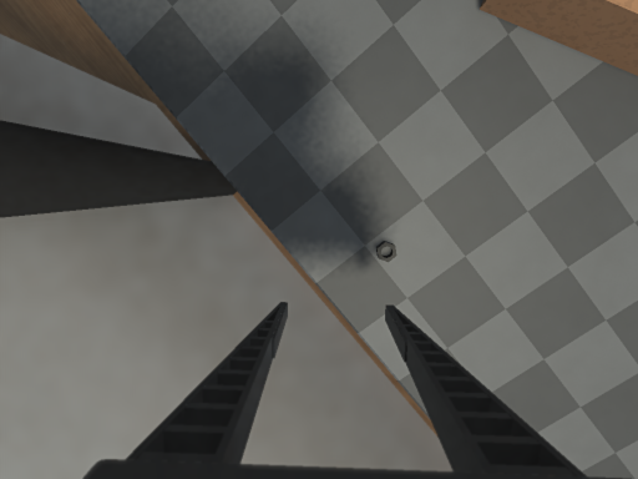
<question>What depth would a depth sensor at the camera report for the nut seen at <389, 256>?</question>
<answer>Approximately 0.214 metres.</answer>
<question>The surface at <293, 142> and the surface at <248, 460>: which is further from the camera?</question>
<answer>Looks like the surface at <248, 460>.</answer>
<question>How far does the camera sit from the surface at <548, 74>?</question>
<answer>That's 0.192 metres.</answer>
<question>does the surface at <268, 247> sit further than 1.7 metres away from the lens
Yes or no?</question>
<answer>No</answer>
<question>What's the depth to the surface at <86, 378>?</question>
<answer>The surface at <86, 378> sits about 0.230 metres away.</answer>
